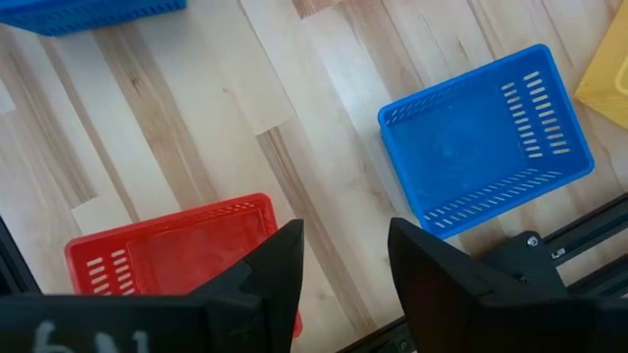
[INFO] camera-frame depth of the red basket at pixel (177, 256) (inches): 11.6
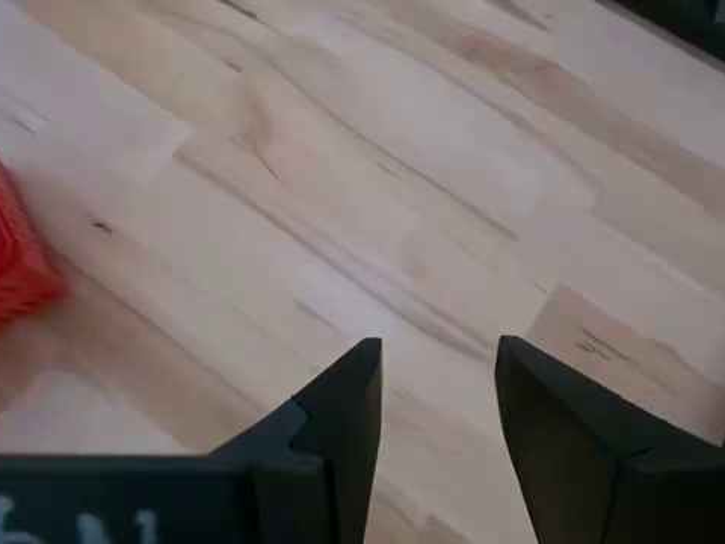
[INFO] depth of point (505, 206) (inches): 10.6
